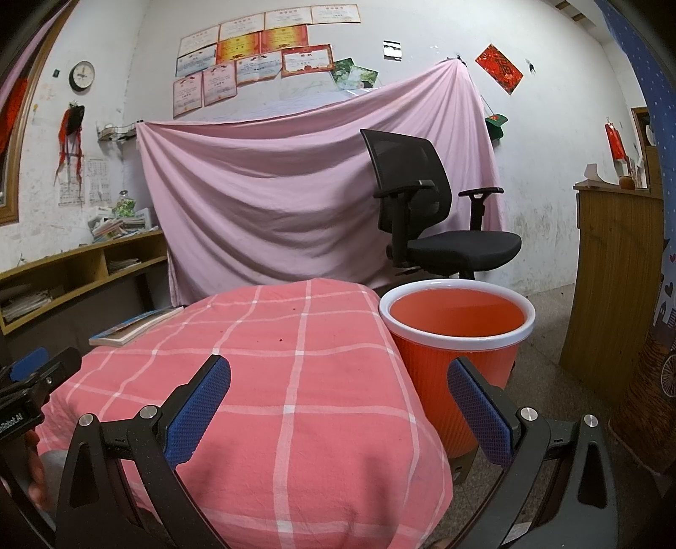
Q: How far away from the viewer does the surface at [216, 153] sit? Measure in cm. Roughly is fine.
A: about 107 centimeters
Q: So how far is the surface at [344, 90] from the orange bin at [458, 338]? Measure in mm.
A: about 1320 millimeters
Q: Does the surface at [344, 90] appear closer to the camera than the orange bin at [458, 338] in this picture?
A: nope
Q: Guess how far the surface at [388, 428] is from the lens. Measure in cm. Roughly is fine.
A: about 17 centimeters
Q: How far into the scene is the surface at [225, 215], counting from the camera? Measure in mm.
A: about 1139 millimeters
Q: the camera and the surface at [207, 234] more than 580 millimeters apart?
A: yep
